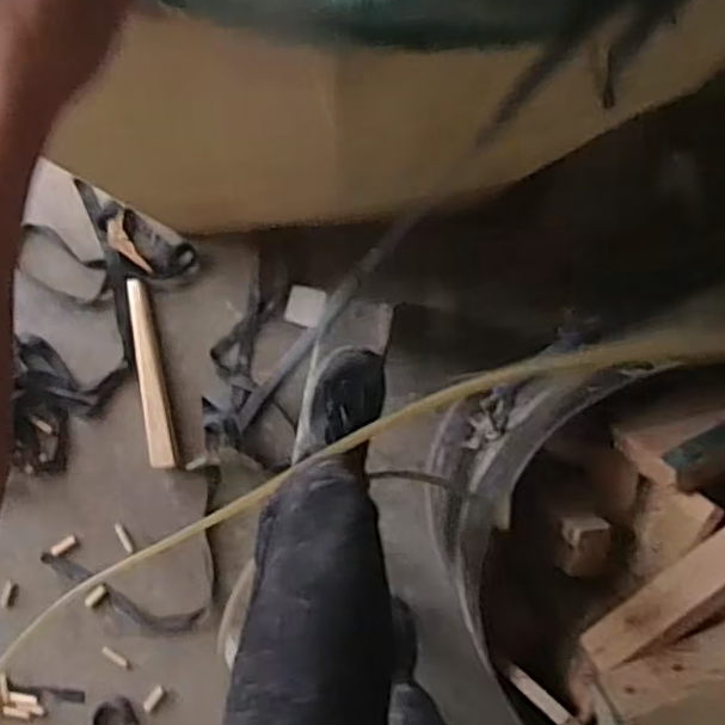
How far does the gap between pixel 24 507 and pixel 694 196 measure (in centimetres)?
124.5

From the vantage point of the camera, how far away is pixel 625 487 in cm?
97.6

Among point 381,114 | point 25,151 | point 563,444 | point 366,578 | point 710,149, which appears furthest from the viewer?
point 710,149

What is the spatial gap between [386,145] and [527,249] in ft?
0.967

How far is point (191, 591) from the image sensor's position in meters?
1.365

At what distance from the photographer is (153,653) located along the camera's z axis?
4.588 ft

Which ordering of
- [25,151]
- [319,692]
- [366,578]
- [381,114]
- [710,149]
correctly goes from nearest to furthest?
[25,151], [319,692], [366,578], [381,114], [710,149]

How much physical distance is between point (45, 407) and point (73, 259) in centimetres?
26.5

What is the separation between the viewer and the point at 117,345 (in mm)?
1285

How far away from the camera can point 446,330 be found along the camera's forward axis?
1.300 metres

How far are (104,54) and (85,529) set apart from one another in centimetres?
120.3

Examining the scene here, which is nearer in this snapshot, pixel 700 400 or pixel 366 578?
pixel 366 578

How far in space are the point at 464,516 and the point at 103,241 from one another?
72.6 cm

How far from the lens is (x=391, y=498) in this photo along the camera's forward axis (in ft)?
4.567

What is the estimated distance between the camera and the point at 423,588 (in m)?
1.390

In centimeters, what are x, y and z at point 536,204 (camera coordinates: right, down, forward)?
(23.1, -21.7, 109.5)

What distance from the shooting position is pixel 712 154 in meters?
1.265

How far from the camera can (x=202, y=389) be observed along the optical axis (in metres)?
1.300

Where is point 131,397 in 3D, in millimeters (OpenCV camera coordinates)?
(-405, 60, 1303)

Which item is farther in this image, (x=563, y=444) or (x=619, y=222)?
(x=619, y=222)

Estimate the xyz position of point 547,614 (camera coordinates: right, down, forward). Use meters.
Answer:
(0.221, 0.310, 1.007)

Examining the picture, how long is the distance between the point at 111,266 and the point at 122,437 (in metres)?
0.304
